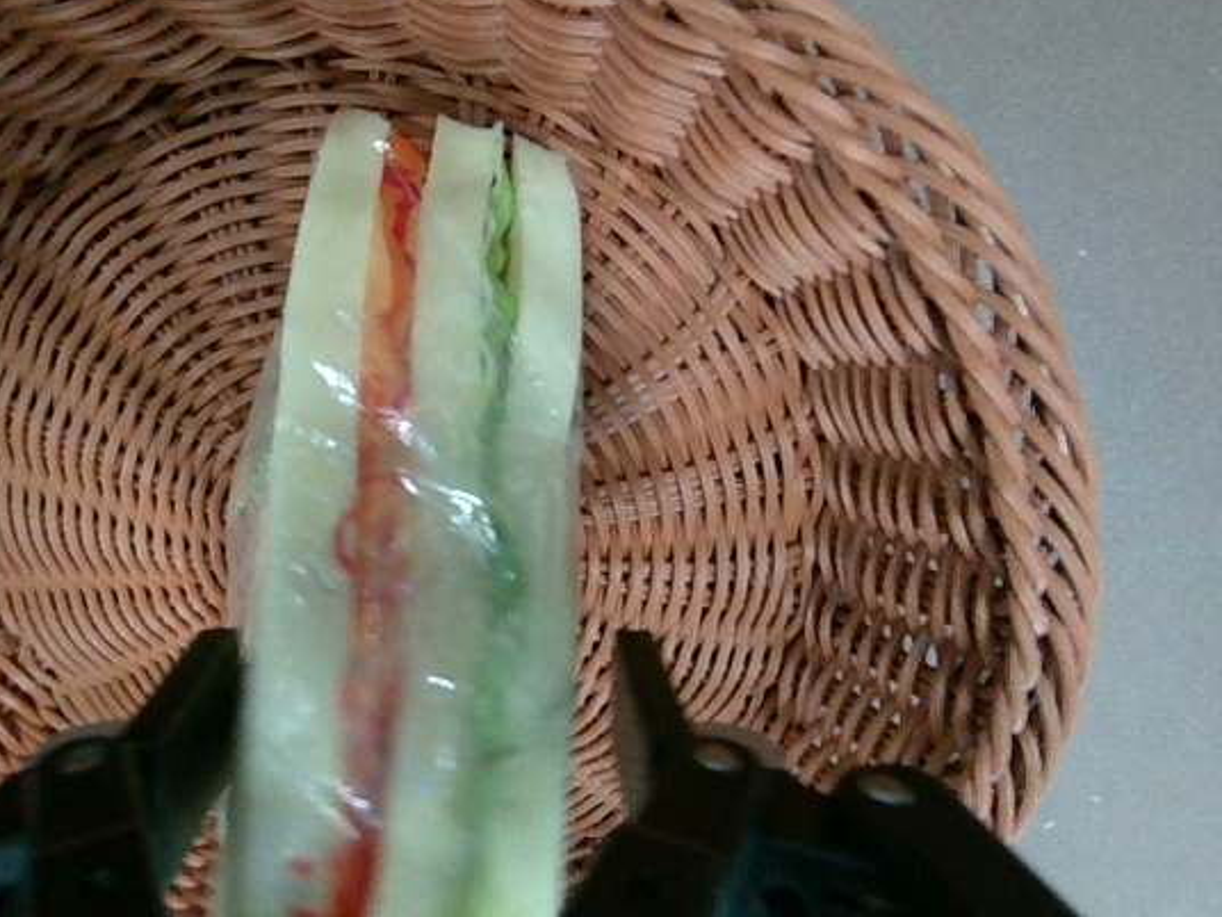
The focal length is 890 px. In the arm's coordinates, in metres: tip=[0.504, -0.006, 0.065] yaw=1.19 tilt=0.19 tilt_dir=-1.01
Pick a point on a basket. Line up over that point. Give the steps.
Basket: pixel (53, 85)
Where the gripper would land: (433, 664)
Gap right in the picture ≈ -0.081 m
Gap up in the picture ≈ 0.103 m
Picture right, in the arm's axes = (cos(yaw), sin(yaw)) = (cos(1.19), sin(1.19)) = (0.372, 0.928)
Picture up, in the arm's axes = (-sin(yaw), cos(yaw)) = (-0.928, 0.372)
Move = gap right × picture right + gap up × picture up = -0.081 × (0.372, 0.928) + 0.103 × (-0.928, 0.372) = (-0.126, -0.037) m
Target = tip + move = (0.504, -0.006) + (-0.126, -0.037) = (0.378, -0.043) m
Distance to move = √((-0.126)² + (-0.037)²) = 0.131 m
Lined up already (within 0.02 m)? 0.131 ≥ 0.02, so no
